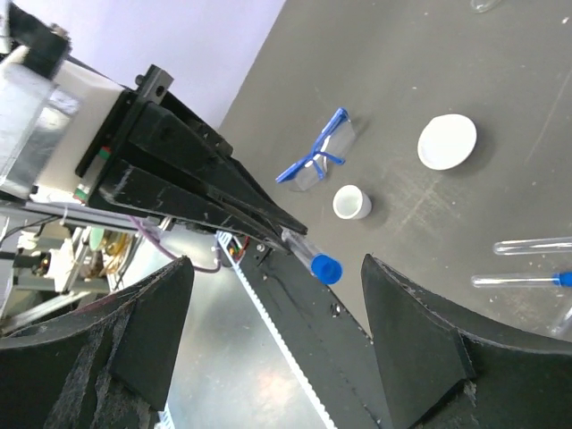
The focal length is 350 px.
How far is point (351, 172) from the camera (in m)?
0.512
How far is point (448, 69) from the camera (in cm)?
43.4
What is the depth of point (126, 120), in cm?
16.7
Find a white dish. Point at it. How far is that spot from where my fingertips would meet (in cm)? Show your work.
Where the fingertips would meet: at (277, 265), depth: about 14.9 cm
White dish: at (447, 142), depth: about 40.2 cm
Forward = object depth - fingertip depth = 40.2 - 14.9 = 25.3 cm
Right of the fingertips: about 19.0 cm
Down from the fingertips: about -10.7 cm
Distance = sqrt(forward^2 + right^2 + down^2) = sqrt(25.3^2 + 19.0^2 + (-10.7)^2) = 33.4 cm
